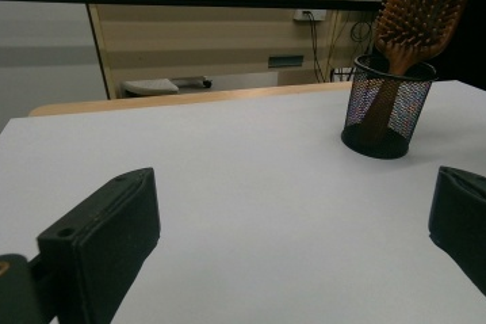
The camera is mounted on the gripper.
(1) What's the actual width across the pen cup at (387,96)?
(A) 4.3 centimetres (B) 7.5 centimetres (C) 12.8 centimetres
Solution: (B)
